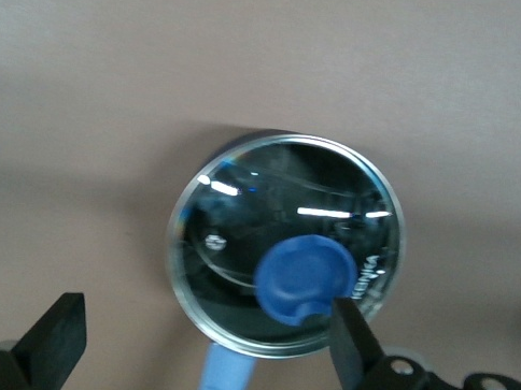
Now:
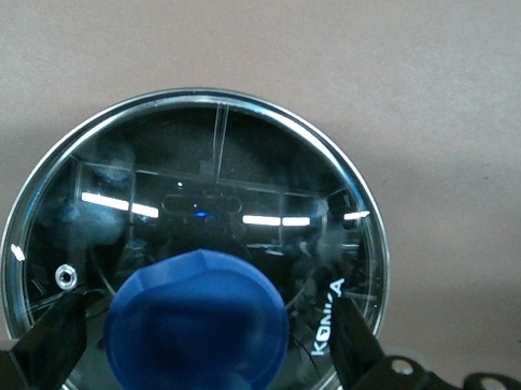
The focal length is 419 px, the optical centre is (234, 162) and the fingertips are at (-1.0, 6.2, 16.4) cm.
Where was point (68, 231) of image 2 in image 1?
[216, 214]
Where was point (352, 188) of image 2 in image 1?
[380, 191]
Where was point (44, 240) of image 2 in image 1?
[200, 219]
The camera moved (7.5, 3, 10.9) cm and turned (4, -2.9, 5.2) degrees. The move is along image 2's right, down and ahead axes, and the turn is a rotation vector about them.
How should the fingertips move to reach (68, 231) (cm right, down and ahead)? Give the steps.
Same point in image 1: (216, 214)
Lens distortion: small
With the camera's turn undone = (216, 214) rotated by (-4, 2.9, -5.2) degrees = (243, 244)
Disparity in x = 243 − 68 = 175 px
Pixels from centre = 243 − 234 = 9 px
Depth = (focal length × move right − pixels from centre × move ahead) / disparity = (419 × 7.5 − 9 × 10.9) / 175 = (3142.5 − 98.1) / 175 = 3044.4 / 175 = 17.4 cm
Right of the camera = (x − centre x) × depth / focal length = (68 − 234) × 17.4 / 419 = -6.9 cm
Down from the camera = (y − centre y) × depth / focal length = (231 − 162) × 17.4 / 419 = 2.9 cm
Offset = (right, down, depth) − fingertips = (-6.9, 2.9, 17.4) − (-1.0, 6.2, 16.4) = (-5.9, -3.3, 1.0) cm
Between the fingers? no
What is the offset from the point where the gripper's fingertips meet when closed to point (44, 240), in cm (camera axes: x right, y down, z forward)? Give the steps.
Same point in image 1: (200, 219)
Lens distortion: small
With the camera's turn undone = (200, 219) rotated by (-4, 2.9, -5.2) degrees = (228, 251)
Disparity in x = 228 − 44 = 184 px
Pixels from centre = 228 − 234 = -6 px
Depth = (focal length × move right − pixels from centre × move ahead) / disparity = (419 × 7.5 − (-6) × 10.9) / 184 = (3142.5 − (-65.4)) / 184 = 3207.9 / 184 = 17.4 cm
Right of the camera = (x − centre x) × depth / focal length = (44 − 234) × 17.4 / 419 = -7.9 cm
Down from the camera = (y − centre y) × depth / focal length = (240 − 162) × 17.4 / 419 = 3.2 cm
Offset = (right, down, depth) − fingertips = (-7.9, 3.2, 17.4) − (-1.0, 6.2, 16.4) = (-6.9, -3.0, 1.0) cm
Between the fingers? no
